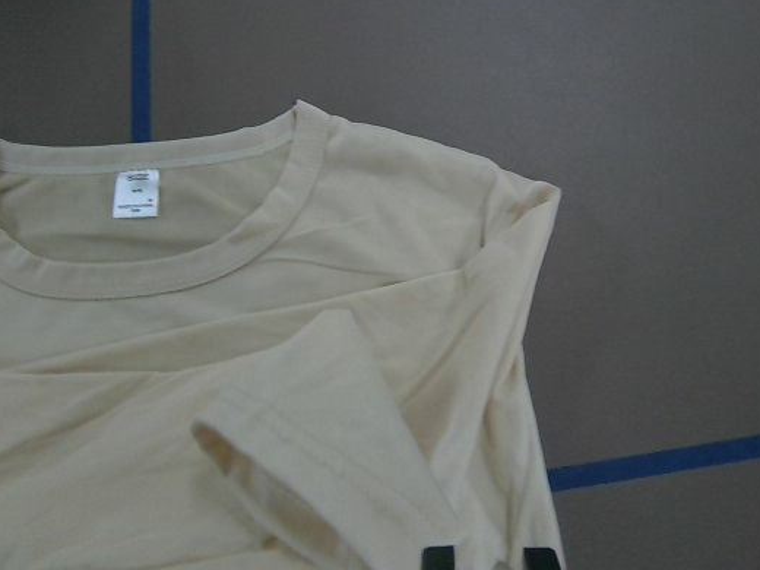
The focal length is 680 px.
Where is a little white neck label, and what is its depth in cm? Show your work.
Location: (138, 186)
Edge pixels: (135, 170), (135, 217)
Apparent size = 217 - 170 = 47 px
True size ≈ 2.5 cm
Distance = focal length × true size / apparent size = 680 × 2.5 / 47 = 36.2 cm
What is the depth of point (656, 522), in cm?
30.3
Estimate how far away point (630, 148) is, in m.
0.360
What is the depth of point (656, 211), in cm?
34.9
